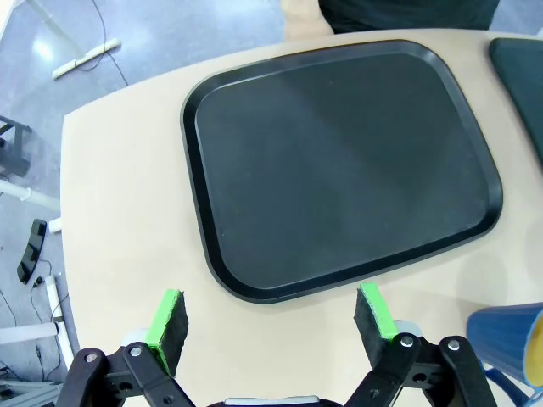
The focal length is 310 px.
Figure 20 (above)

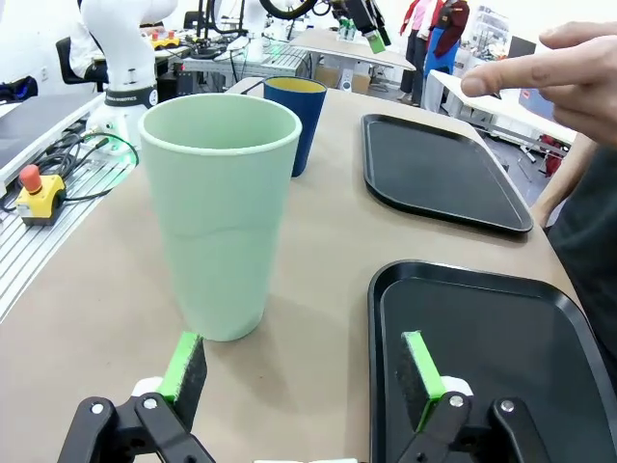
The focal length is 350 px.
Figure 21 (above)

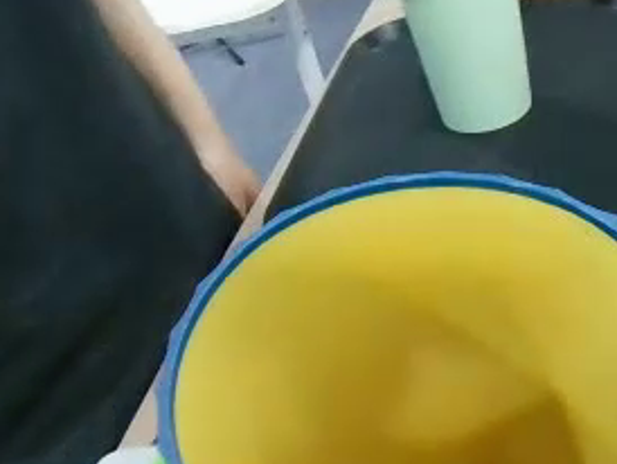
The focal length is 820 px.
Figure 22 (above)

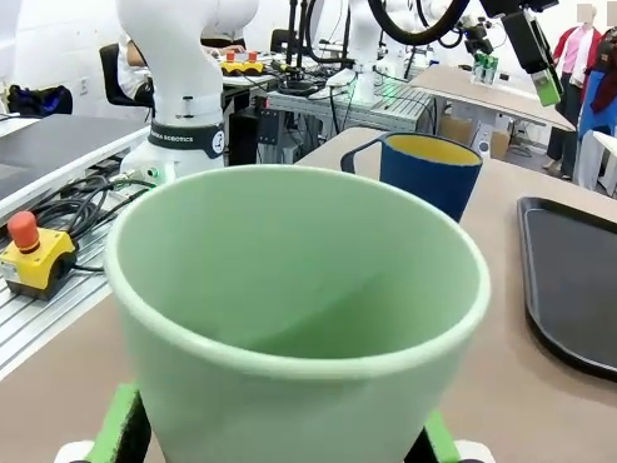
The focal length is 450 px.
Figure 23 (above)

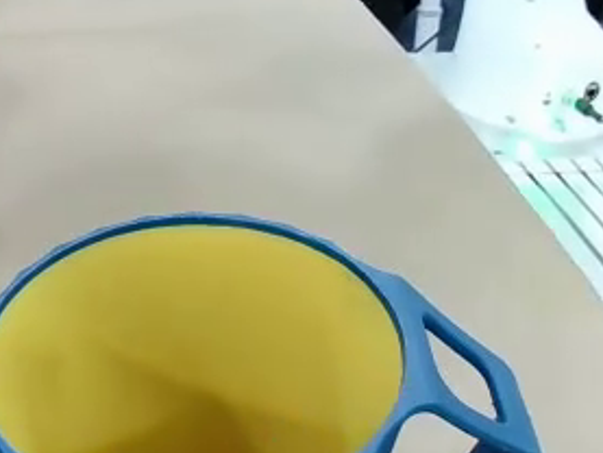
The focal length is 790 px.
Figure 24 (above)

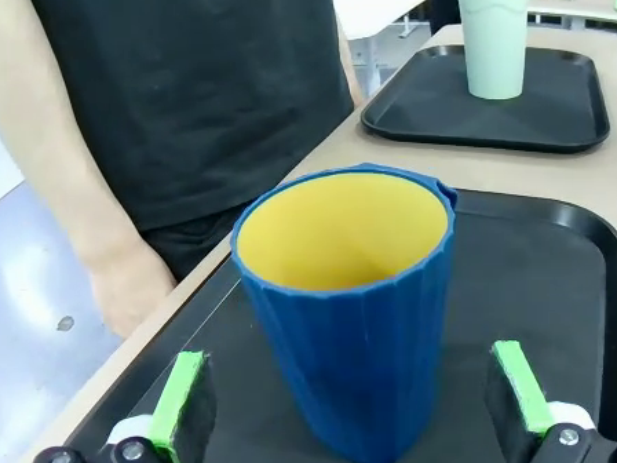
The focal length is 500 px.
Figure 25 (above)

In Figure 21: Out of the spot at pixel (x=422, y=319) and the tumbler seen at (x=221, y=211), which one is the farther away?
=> That's the spot at pixel (x=422, y=319).
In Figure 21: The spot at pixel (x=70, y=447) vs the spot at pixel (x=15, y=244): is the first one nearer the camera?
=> yes
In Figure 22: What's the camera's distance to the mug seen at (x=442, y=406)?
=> Roughly 6.3 inches from the viewpoint.
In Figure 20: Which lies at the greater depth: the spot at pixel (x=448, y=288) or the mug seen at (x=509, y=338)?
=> The spot at pixel (x=448, y=288) lies farther out.
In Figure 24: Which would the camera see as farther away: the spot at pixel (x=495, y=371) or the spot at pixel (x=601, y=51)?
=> The spot at pixel (x=601, y=51) is deeper.
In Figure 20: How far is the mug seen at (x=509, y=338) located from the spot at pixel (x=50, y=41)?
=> About 105.7 inches, straight-line.
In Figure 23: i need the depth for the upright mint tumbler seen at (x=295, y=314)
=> Its depth is about 5.4 inches.
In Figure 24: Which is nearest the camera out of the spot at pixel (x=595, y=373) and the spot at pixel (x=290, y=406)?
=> The spot at pixel (x=290, y=406) is nearer.
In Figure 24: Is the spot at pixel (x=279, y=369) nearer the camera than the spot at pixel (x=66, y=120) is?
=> yes
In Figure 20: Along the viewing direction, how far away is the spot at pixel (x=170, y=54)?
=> 56.5 inches or so.
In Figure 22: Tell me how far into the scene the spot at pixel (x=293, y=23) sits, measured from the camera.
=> It's roughly 49.8 inches from the lens.
